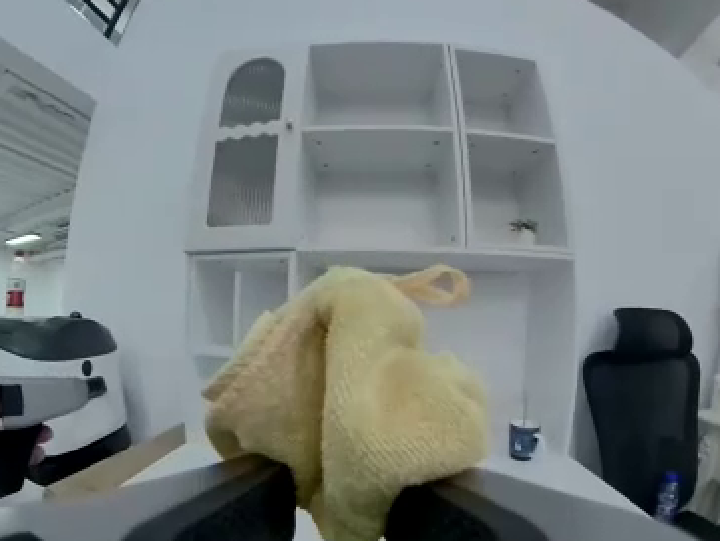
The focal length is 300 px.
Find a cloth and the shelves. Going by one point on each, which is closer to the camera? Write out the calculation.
Cloth: pixel (351, 390), depth ≈ 8.2 cm
Shelves: pixel (384, 174), depth ≈ 91.6 cm
Comparison: 8.2 < 91.6
Closer to the camera: cloth
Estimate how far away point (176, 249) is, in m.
1.077
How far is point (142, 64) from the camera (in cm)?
114.9
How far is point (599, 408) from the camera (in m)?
0.717
